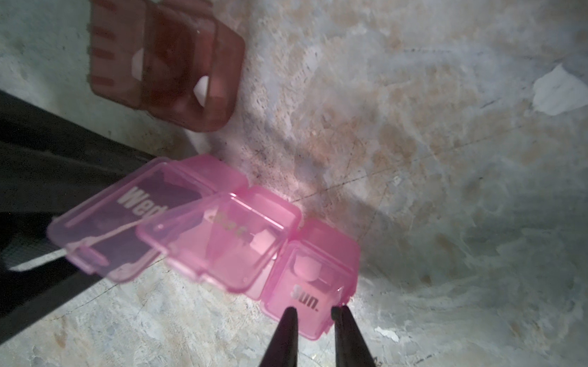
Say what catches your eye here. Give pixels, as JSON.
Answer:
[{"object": "pink three-cell pillbox", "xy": [245, 245]}]

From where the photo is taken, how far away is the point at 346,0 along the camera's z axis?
0.287ft

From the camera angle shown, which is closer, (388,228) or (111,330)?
(388,228)

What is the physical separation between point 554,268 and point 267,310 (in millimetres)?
114

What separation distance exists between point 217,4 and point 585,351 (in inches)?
7.89

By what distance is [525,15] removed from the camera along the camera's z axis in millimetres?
73

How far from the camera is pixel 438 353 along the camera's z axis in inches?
4.15

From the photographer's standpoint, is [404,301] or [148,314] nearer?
[404,301]

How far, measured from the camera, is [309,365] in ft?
0.418

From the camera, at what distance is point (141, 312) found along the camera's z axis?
0.156 meters

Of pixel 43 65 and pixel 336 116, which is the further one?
pixel 43 65

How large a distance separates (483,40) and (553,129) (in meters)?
0.038

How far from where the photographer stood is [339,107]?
96 millimetres

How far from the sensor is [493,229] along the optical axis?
89mm

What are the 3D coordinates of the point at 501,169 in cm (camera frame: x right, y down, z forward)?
(7.8, -0.5, 8.4)

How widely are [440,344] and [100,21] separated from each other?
190mm

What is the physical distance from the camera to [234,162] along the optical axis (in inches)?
4.53

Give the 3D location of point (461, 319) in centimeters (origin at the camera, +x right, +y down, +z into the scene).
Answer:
(7.4, 5.6, 9.9)
